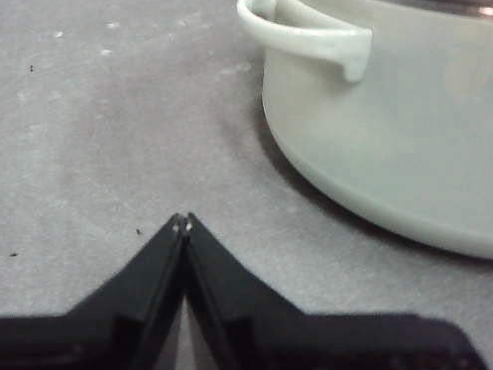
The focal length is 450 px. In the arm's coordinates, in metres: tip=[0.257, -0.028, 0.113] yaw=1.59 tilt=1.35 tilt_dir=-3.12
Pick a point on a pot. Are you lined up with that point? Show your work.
Pot: at (384, 118)
Going straight down, the gripper lands: below the image
Error right in the image ≈ 0.091 m
Error up in the image ≈ 0.079 m
Image right, in the arm's axes = (cos(yaw), sin(yaw)) = (cos(1.59), sin(1.59)) = (-0.019, 1.000)
Image up, in the arm's axes = (-sin(yaw), cos(yaw)) = (-1.000, -0.019)
Move = error right * image right + error up * image up = 0.091 * (-0.019, 1.000) + 0.079 * (-1.000, -0.019) = (-0.081, 0.089) m
Target = tip + move = (0.257, -0.028) + (-0.081, 0.089) = (0.176, 0.061) m
Distance to move = sqrt((-0.081)^2 + 0.089^2) = 0.120 m
Lined up (within 0.02 m)? 0.120 >= 0.02, so no
